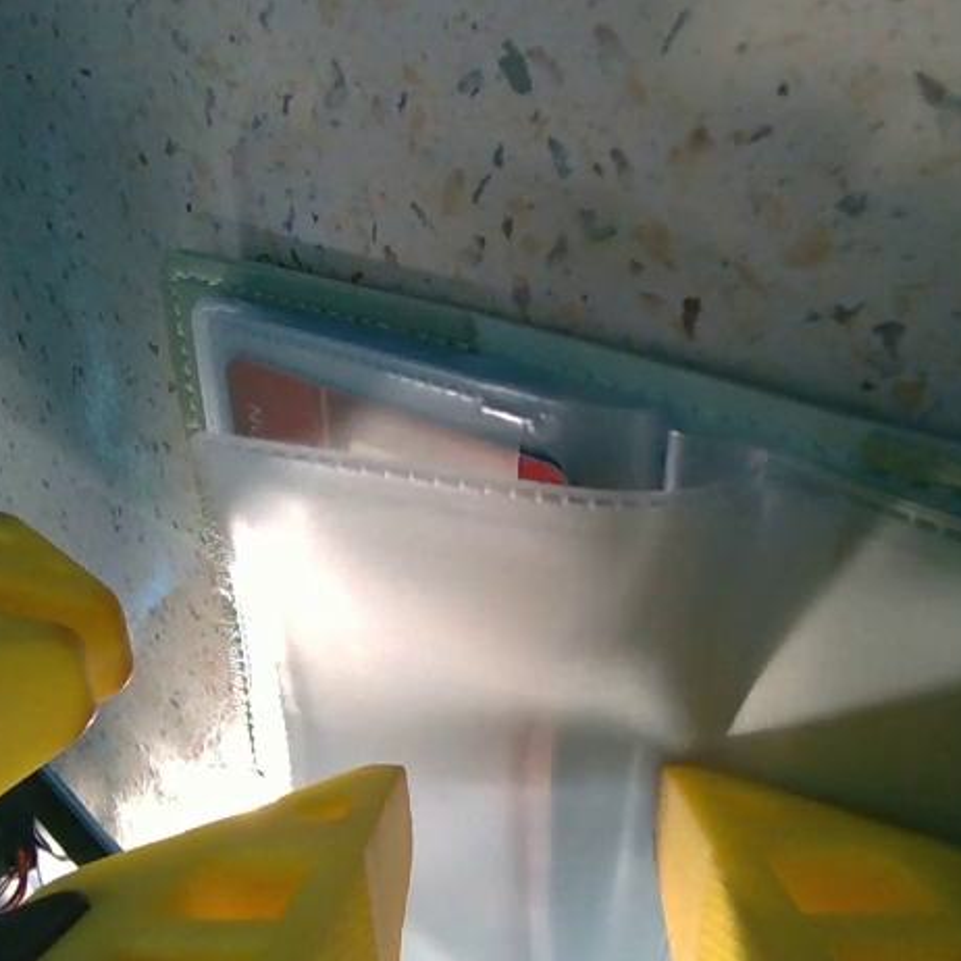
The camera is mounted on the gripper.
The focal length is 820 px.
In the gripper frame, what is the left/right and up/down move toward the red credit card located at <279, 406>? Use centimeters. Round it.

3 centimeters left and 4 centimeters up.

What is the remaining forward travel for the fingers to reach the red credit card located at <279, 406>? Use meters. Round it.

0.03 meters.

